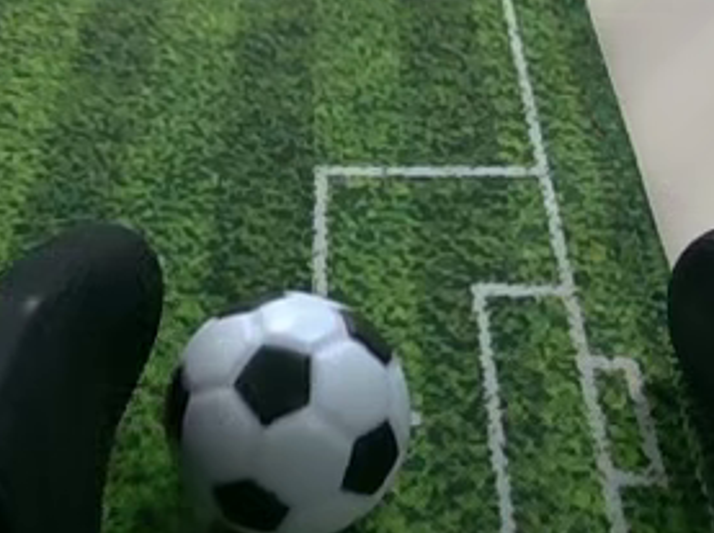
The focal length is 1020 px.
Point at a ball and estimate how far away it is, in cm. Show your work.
Position in the image: (287, 400)
Endpoints: (179, 458), (405, 379)
Apparent size = sqrt((405 - 179)^2 + (458 - 379)^2) = 239 px
Physical size: about 2.3 cm
Distance = focal length * physical size / apparent size = 1020 * 2.3 / 239 = 9.8 cm
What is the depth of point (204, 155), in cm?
14.9
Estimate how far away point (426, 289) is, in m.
0.129
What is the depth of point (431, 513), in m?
0.108
